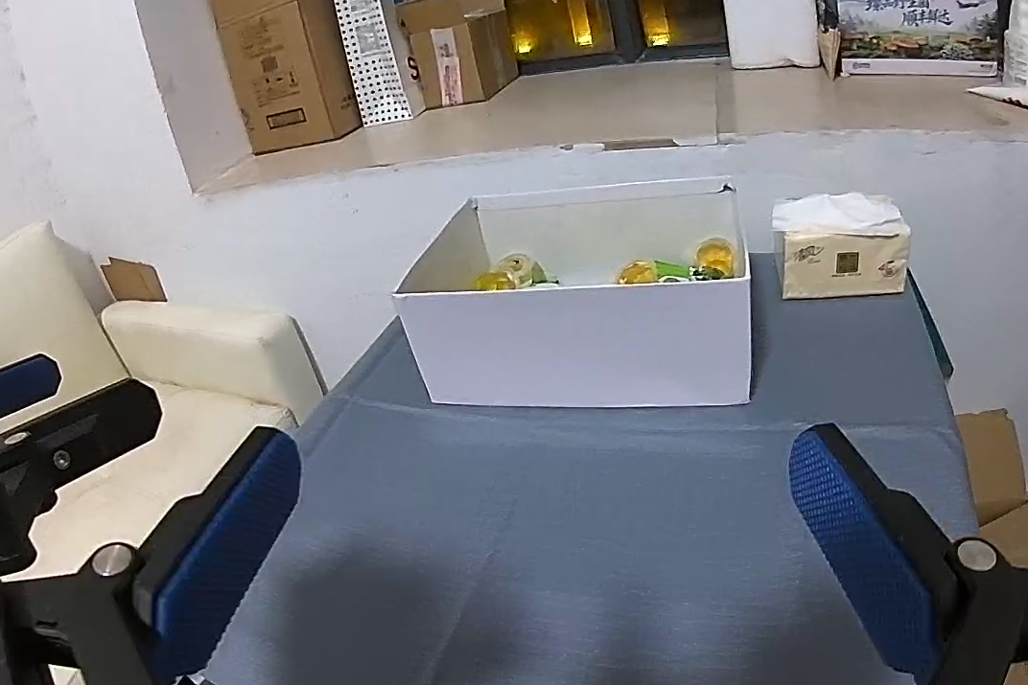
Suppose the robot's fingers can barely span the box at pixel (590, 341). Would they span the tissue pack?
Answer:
yes
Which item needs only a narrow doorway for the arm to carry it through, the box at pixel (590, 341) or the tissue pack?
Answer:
the tissue pack
